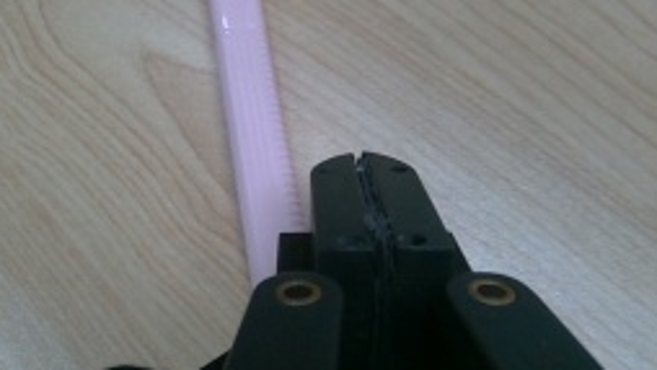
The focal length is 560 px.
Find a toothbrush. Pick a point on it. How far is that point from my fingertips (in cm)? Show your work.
Where the fingertips would meet: at (353, 200), depth ≈ 11.2 cm
Toothbrush: at (270, 208), depth ≈ 12.1 cm
Ahead = object depth − fingertip depth = 12.1 − 11.2 = 0.9 cm
Right of the fingertips ≈ -1.7 cm
Down from the fingertips ≈ 0.2 cm
Distance = √(ahead² + right² + down²) = √(0.9² + (-1.7)² + 0.2²) = 1.9 cm
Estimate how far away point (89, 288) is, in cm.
11.9
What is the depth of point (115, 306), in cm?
11.8
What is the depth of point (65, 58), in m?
0.140
